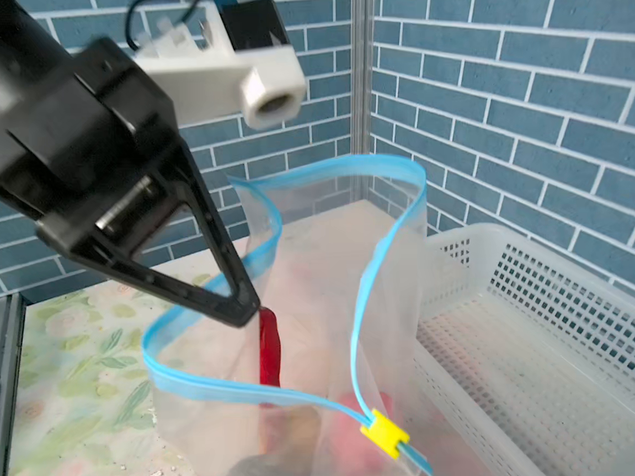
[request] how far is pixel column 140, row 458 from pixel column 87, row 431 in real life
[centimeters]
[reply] Close to 8.5 cm.
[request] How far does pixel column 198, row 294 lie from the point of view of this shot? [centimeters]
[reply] 16.6 cm or so.
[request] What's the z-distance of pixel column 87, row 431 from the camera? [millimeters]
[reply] Close to 430 mm.
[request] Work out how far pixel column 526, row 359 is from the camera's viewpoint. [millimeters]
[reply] The camera is 486 mm from pixel column 526, row 359.
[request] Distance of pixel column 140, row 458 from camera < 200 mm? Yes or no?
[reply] no
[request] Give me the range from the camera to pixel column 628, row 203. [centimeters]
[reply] Maybe 46.0 cm.
